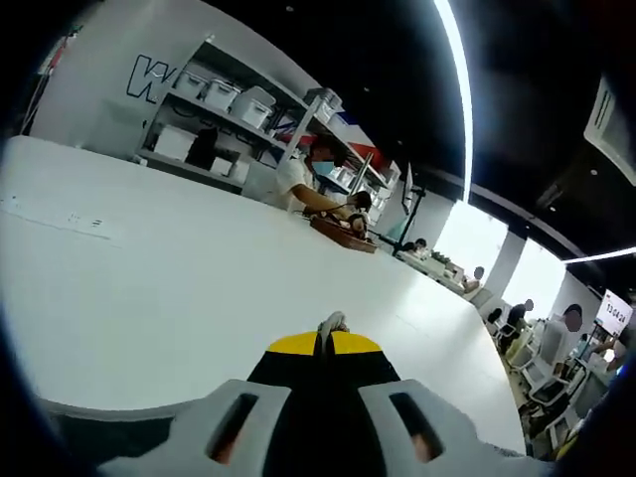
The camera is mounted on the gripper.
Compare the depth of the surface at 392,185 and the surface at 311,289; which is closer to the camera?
The surface at 311,289.

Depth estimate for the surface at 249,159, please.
7.3 feet.

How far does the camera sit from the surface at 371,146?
13.8 feet.

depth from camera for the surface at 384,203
14.8 feet.

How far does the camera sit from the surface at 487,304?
12.7 feet.

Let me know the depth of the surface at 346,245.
3.1 feet.

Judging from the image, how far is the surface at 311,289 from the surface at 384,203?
14.7 feet.

